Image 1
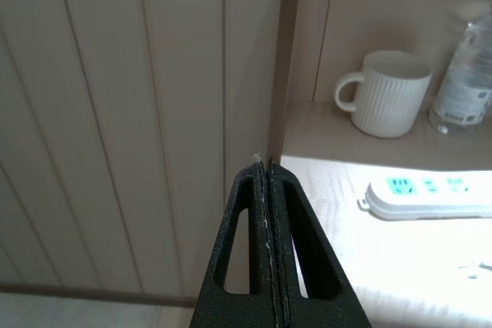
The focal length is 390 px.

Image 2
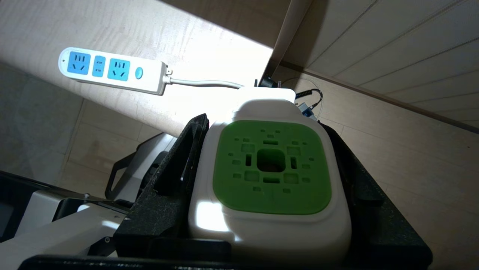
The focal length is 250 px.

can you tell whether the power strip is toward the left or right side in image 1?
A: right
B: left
A
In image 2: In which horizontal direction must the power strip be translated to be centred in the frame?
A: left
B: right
B
